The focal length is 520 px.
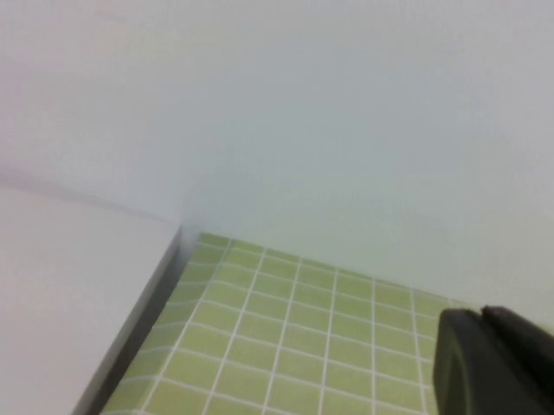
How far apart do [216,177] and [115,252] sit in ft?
0.513

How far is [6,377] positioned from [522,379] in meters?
0.470

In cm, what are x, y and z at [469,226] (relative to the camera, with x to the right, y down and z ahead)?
(24.0, 1.7, 66.6)

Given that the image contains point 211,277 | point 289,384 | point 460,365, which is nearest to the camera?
point 460,365

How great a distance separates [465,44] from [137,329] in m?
0.471

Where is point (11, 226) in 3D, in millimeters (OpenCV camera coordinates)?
(-326, 18, 649)

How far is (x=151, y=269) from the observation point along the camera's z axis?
2.046 ft

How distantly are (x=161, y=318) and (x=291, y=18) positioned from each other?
0.354 metres

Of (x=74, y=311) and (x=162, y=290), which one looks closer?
(x=74, y=311)

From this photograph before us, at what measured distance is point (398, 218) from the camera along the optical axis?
677 mm

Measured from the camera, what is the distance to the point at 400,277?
716 millimetres

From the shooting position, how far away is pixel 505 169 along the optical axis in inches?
24.53

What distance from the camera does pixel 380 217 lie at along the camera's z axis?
68.1 cm

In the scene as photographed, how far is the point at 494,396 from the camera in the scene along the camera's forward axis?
0.252ft

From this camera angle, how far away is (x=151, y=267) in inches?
24.69

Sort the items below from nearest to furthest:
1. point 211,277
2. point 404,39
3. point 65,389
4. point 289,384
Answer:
point 65,389, point 289,384, point 404,39, point 211,277

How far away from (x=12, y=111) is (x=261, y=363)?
1.490ft

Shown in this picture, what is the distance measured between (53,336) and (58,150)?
288 millimetres

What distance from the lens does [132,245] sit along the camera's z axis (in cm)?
65.9

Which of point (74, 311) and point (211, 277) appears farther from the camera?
point (211, 277)

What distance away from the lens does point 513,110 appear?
0.588 meters

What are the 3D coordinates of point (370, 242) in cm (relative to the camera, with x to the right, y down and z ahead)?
(12.1, 4.0, 70.0)

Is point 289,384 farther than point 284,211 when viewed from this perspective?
No
